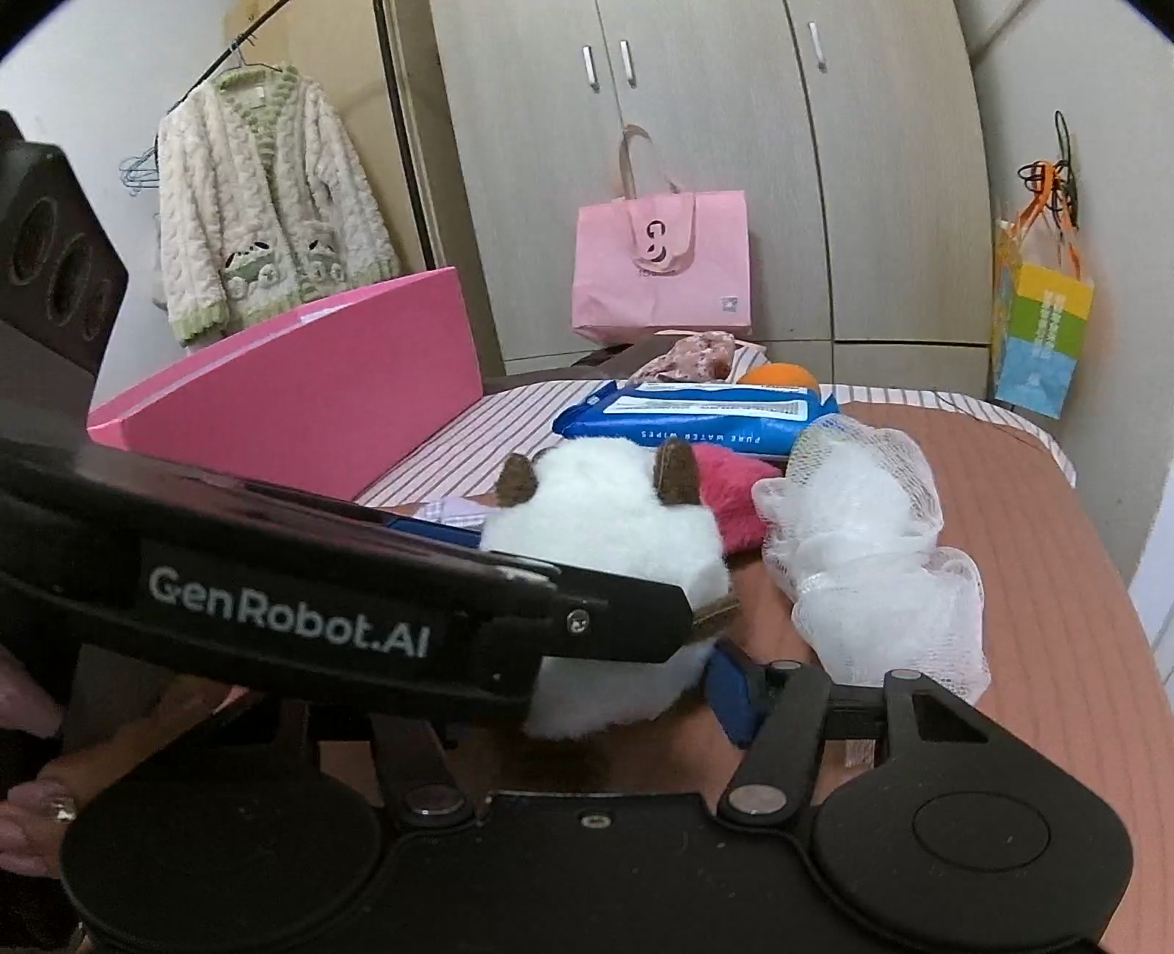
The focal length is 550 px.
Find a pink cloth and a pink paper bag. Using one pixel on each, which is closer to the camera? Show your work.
Pink cloth: pixel (727, 475), depth ≈ 19.2 cm
Pink paper bag: pixel (666, 260), depth ≈ 86.1 cm
Comparison: 19.2 < 86.1
Closer to the camera: pink cloth
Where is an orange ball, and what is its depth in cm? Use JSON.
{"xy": [772, 372], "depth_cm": 29.4}
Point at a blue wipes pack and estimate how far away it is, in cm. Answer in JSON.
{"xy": [748, 419], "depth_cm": 22.6}
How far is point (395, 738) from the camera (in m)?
0.070
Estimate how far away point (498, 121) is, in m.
0.879
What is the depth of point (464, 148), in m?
0.927
